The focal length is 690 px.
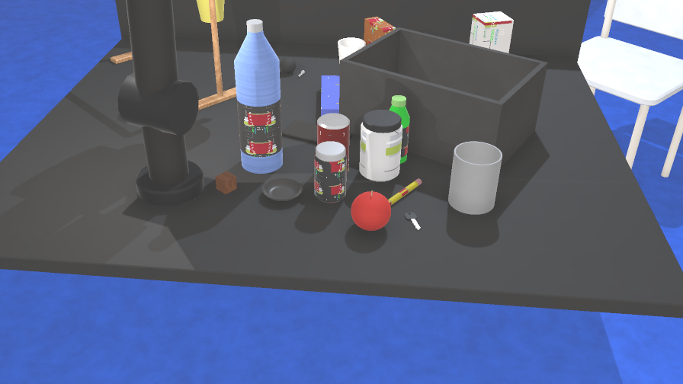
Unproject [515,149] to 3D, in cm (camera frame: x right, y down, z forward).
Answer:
(38.7, -9.4, 152.7)

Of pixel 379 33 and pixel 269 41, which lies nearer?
pixel 379 33

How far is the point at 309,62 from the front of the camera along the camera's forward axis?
1.936 m

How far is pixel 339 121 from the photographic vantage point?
1.374 m

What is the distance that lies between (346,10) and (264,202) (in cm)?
85.2

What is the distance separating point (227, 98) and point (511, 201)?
2.498 ft

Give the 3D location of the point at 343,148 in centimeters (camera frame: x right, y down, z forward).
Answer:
(0.4, -8.2, 130.7)

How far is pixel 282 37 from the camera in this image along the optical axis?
2045mm

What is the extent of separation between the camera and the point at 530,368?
6.131 ft

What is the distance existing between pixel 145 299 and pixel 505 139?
3.978ft

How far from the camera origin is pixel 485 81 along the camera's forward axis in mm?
1615

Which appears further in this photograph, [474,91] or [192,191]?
[474,91]

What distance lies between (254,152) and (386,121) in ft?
0.916

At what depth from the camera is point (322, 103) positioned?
163.0cm

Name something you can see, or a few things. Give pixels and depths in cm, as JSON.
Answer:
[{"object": "mug", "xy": [474, 178], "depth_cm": 127.9}, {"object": "cube", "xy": [226, 182], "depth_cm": 135.5}, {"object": "bottle", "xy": [258, 102], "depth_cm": 134.5}, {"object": "marker", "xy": [404, 191], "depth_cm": 136.6}]

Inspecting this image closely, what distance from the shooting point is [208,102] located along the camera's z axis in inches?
66.34

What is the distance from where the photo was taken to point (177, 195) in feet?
4.322

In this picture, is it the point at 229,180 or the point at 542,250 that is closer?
the point at 542,250
